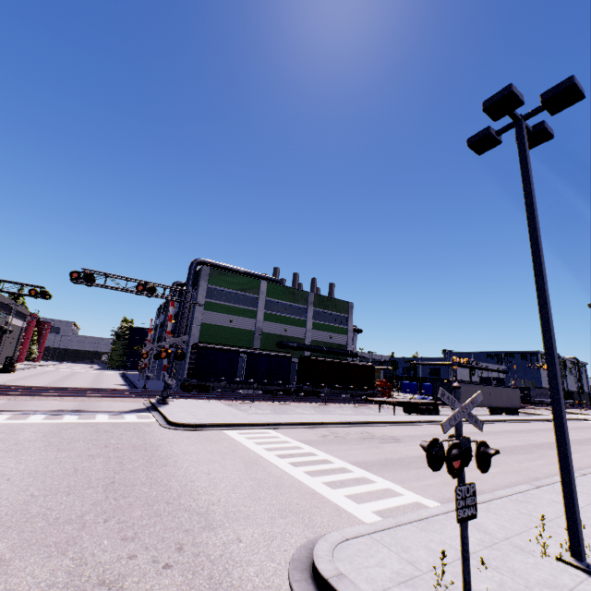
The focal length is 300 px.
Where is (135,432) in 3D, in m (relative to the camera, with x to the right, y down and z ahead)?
(-7.31, 6.25, 13.48)

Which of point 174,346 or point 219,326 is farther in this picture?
point 219,326

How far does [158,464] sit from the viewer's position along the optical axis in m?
9.60

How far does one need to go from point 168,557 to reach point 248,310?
3437 centimetres

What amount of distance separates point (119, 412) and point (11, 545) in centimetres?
1479

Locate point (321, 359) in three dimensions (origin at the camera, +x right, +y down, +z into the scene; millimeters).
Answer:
(3348, 8165, 37594)

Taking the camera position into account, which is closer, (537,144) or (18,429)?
(537,144)

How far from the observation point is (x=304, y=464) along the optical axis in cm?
1091

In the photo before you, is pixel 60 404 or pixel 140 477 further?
pixel 60 404

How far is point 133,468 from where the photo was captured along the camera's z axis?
9016 millimetres

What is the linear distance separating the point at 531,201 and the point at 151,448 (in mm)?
14428

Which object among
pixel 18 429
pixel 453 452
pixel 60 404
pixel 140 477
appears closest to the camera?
pixel 453 452

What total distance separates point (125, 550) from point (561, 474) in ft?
27.0

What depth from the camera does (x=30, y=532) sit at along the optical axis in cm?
542

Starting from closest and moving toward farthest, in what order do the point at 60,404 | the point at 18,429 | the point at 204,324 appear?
the point at 18,429 < the point at 60,404 < the point at 204,324

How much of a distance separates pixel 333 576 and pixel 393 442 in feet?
42.7

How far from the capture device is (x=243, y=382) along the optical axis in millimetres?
31594

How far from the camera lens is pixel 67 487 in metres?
7.39

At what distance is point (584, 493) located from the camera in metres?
9.38

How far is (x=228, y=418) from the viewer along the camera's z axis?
17.6 metres

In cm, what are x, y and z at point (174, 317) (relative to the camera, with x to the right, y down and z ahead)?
(-1990, 356, 4844)

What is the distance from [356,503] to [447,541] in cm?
255

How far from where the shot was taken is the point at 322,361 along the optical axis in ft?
123
